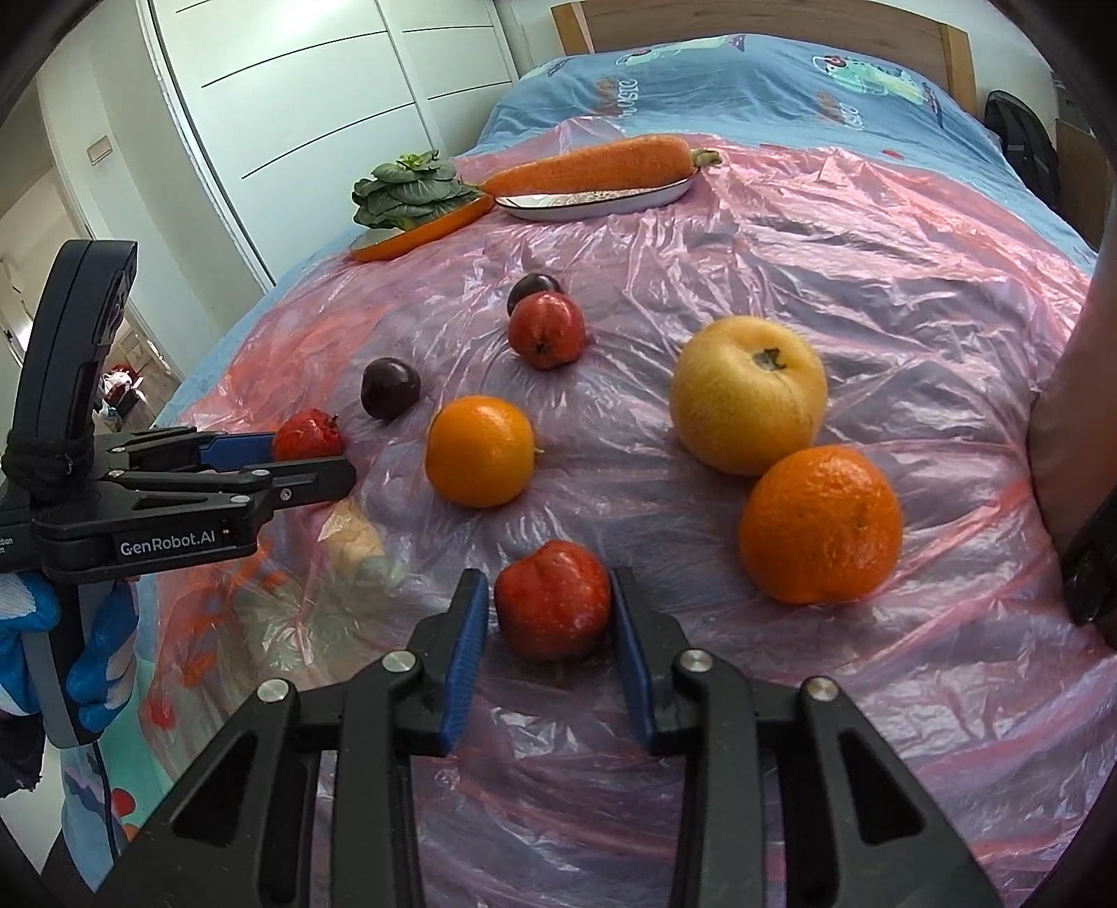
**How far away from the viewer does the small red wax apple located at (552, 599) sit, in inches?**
3.9 inches

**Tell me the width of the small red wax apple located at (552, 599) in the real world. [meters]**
0.029 meters

